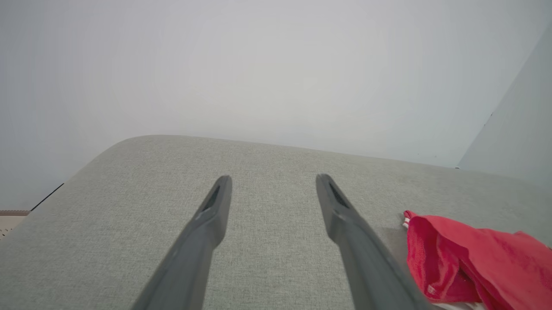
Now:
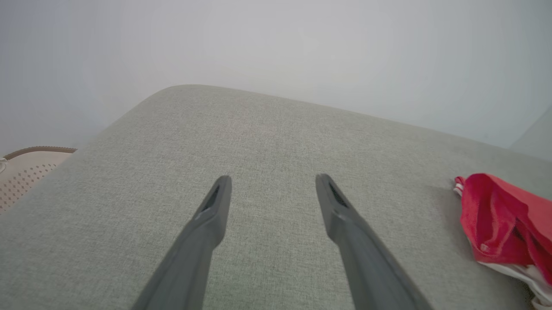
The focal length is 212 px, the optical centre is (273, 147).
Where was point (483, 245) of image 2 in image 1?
[430, 287]
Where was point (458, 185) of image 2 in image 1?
[406, 219]
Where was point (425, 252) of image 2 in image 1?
hidden
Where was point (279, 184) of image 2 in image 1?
[227, 248]
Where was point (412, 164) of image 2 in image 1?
[363, 203]
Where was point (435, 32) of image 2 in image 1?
[374, 70]
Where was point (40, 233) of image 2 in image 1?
out of view
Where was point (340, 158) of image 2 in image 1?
[292, 206]
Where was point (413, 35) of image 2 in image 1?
[356, 74]
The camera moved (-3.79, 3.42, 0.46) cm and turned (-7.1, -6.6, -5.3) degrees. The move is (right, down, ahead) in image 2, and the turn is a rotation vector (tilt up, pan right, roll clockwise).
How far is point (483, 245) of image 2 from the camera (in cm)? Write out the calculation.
Match in image 1: (430, 287)
Lens distortion: too large to triangulate
Depth ~ 19.1 cm
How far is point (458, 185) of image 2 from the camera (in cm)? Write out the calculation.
Match in image 1: (406, 219)
Lens distortion: too large to triangulate
Depth ~ 27.2 cm
